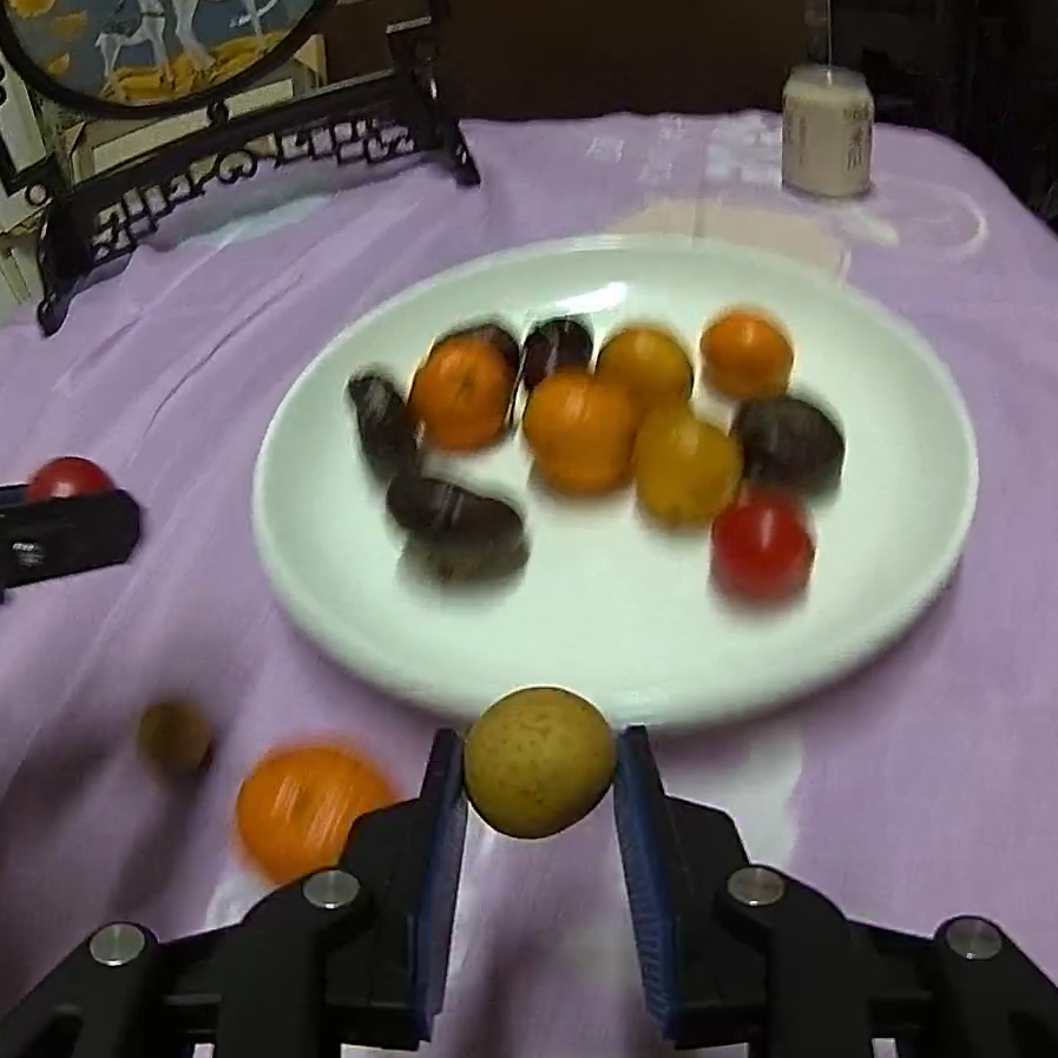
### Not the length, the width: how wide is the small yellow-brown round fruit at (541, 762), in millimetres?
Approximately 25 mm.

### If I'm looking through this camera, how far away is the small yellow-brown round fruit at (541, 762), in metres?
Looks like 0.109 m.

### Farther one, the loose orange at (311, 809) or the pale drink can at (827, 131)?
Looks like the pale drink can.

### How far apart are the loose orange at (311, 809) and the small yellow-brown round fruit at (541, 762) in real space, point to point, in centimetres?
They're about 8.1 cm apart.

